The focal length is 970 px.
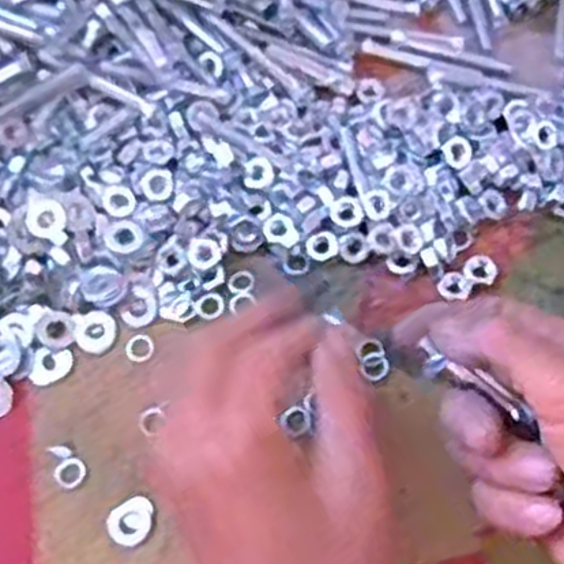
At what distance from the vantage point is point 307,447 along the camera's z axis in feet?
1.01

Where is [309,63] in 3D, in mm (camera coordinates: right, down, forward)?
(13, -99, 444)

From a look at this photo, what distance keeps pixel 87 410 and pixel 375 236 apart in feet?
0.46

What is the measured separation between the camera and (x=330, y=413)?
0.32m

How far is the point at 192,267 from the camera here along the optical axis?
0.42 m

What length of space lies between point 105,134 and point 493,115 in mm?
172

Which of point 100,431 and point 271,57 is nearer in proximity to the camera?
point 100,431

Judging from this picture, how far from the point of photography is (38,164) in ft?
1.43

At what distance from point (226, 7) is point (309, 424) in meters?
0.22

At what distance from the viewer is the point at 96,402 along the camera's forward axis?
40.6 centimetres

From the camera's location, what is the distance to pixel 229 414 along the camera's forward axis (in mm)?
304

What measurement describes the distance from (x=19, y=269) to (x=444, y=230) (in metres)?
0.18

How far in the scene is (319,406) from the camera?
0.32 m

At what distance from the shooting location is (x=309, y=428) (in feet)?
1.02

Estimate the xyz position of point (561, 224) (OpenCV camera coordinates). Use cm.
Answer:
(12.1, -2.5, 41.3)

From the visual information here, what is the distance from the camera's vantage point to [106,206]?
0.42 meters

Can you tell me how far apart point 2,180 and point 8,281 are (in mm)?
47

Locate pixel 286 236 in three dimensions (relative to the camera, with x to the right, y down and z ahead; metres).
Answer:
(0.002, -0.020, 0.421)

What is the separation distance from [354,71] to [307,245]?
0.09 m
